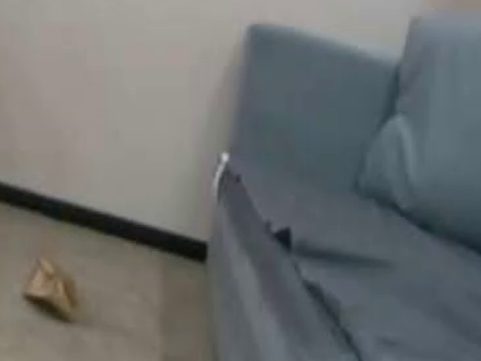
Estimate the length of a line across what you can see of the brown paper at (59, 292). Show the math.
Real span ≈ 12.4 cm
Edge pixels: (31, 275), (78, 304)
Apparent span = √((78 - 31)² + (304 - 275)²) = 55 px
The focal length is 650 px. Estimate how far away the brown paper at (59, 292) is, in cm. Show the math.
Distance from the camera = focal length · real span / apparent span = 650 · 12.4 / 55 = 146.5 cm
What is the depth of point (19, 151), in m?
1.96
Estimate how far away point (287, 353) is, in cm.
73.3
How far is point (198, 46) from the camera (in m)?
1.95
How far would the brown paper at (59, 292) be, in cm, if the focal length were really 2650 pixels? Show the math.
Distance from the camera = focal length · real span / apparent span = 2650 · 12.4 / 55 = 597.5 cm
